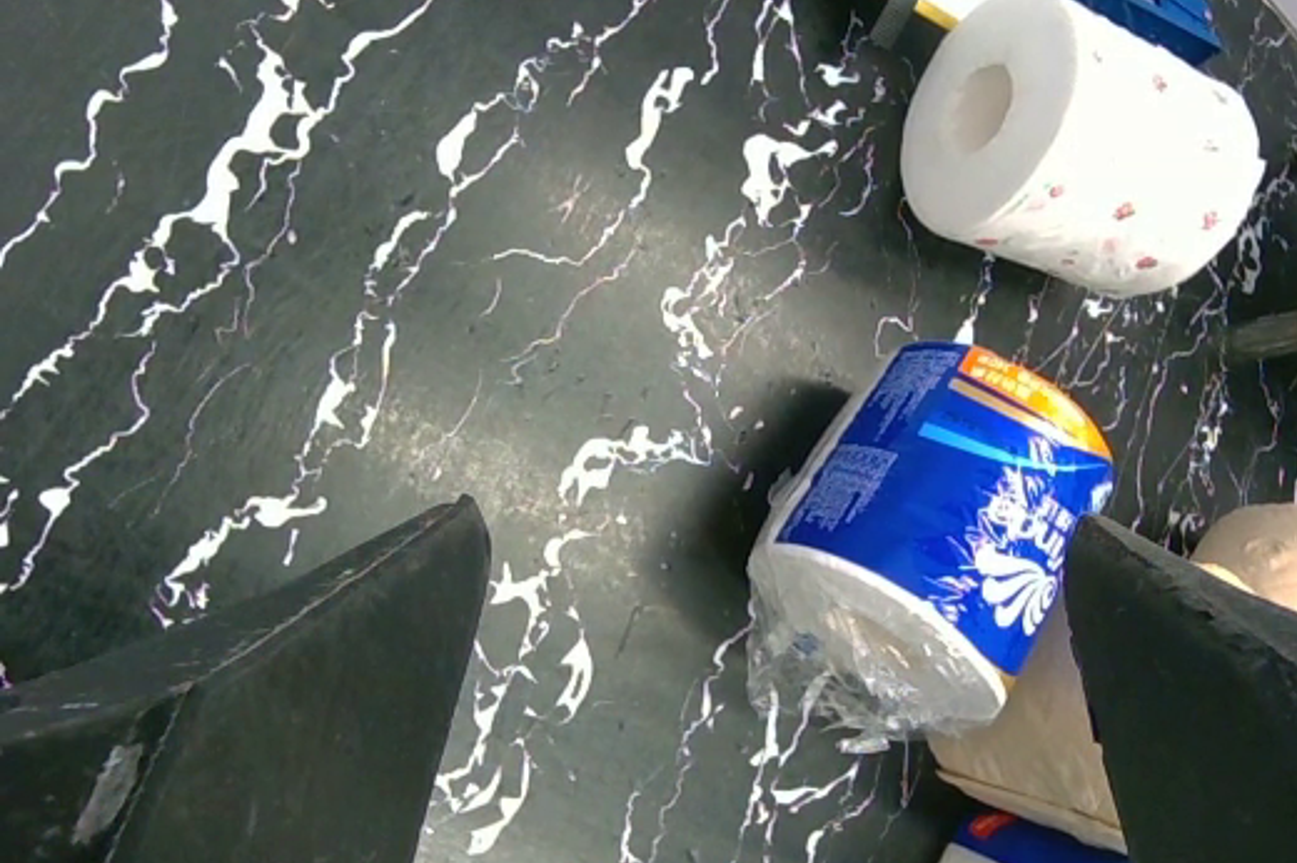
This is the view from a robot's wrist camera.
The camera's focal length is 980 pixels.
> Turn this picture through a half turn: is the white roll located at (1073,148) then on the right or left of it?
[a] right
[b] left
[b] left
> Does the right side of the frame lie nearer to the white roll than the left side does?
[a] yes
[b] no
[a] yes
